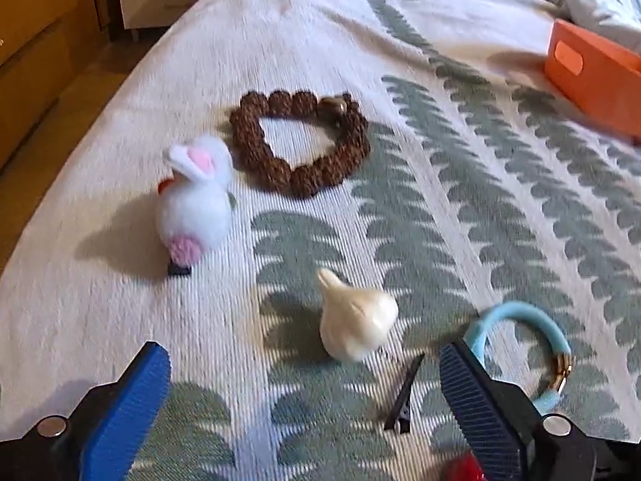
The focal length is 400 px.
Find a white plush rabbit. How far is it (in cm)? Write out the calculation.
Location: (194, 199)
Edge pixels: (157, 204), (231, 207)
Apparent size = √((231 - 157)² + (207 - 204)²) = 74 px
Real size ≈ 3.3 cm
Depth = focal length · real size / apparent size = 400 · 3.3 / 74 = 17.8 cm
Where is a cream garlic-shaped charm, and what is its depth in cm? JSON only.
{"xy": [356, 319], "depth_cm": 14.7}
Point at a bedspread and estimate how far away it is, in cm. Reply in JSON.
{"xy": [490, 219], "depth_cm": 22.9}
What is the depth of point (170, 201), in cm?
16.2
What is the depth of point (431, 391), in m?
0.159
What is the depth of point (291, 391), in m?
0.155
